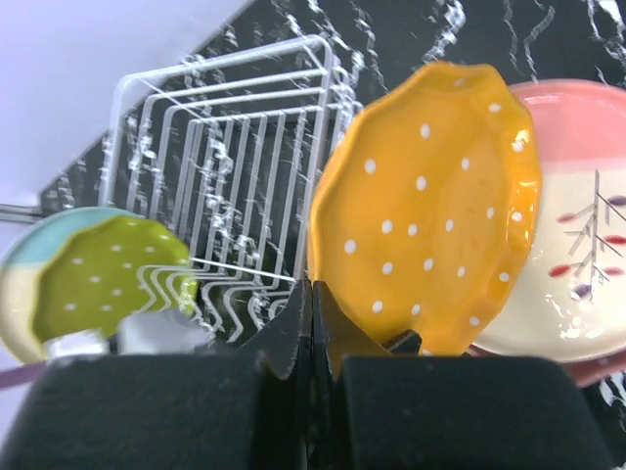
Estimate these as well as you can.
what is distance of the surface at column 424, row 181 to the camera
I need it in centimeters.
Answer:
The z-distance from the camera to the surface at column 424, row 181 is 20.3 centimeters.
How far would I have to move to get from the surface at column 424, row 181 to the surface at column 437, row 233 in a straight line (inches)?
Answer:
The direct distance between the surface at column 424, row 181 and the surface at column 437, row 233 works out to 1.4 inches.
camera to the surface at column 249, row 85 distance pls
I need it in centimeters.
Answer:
The surface at column 249, row 85 has a depth from the camera of 51.1 centimeters.
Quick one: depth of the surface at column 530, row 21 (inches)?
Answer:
Seen from the camera, the surface at column 530, row 21 lies at a depth of 13.2 inches.
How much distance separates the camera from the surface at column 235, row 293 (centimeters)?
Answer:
Seen from the camera, the surface at column 235, row 293 lies at a depth of 49.1 centimeters.
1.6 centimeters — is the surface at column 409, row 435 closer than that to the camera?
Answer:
no
